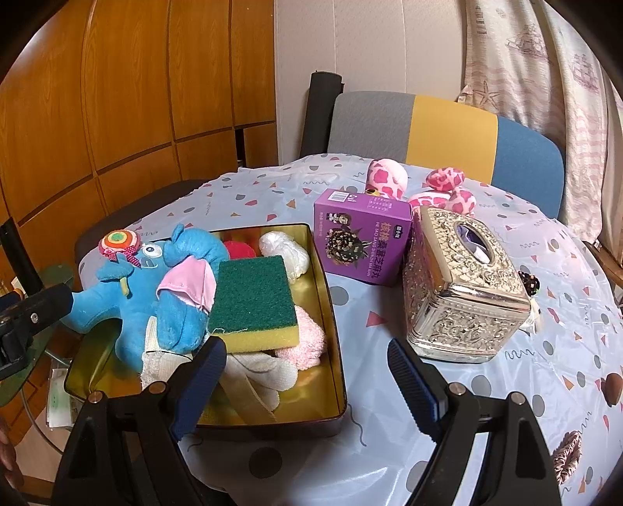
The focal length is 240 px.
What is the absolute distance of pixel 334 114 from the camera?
965mm

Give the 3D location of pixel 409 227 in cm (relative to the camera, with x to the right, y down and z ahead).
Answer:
(12.0, -5.1, 25.5)

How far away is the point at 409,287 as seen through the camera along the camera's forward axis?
250mm

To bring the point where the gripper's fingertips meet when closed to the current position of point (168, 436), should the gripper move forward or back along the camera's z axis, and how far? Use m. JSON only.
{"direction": "back", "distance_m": 0.081}

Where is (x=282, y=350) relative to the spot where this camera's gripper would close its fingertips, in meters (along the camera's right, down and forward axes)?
(-0.021, 0.032, 0.072)

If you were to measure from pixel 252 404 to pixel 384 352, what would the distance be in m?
0.142

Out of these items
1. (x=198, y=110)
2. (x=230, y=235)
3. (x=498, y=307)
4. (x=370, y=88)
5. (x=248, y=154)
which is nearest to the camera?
(x=498, y=307)

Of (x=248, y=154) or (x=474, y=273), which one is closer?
(x=474, y=273)

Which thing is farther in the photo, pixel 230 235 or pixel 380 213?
pixel 230 235

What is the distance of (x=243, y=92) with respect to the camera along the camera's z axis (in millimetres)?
1023

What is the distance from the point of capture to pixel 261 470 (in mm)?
143

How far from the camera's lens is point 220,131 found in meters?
1.029

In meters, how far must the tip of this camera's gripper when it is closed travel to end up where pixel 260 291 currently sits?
0.088

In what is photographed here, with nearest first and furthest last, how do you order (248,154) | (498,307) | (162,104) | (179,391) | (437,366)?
(179,391) < (498,307) < (437,366) < (162,104) < (248,154)

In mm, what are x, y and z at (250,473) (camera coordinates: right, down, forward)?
(-45, 165, 140)

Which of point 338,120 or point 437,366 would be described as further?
point 338,120

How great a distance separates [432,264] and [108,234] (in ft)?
1.256

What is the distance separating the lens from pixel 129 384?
190 millimetres

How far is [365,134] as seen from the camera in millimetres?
920

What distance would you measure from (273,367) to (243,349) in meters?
0.030

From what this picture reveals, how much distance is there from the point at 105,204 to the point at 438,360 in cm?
107.6

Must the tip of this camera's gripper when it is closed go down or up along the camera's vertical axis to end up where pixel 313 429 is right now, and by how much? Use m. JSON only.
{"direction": "down", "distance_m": 0.073}

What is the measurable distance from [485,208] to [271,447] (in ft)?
2.484

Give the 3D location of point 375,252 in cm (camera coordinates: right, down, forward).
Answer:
(8.7, -2.4, 29.0)

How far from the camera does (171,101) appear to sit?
71.4 centimetres

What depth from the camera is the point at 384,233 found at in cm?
27.0

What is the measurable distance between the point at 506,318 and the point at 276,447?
0.235 metres
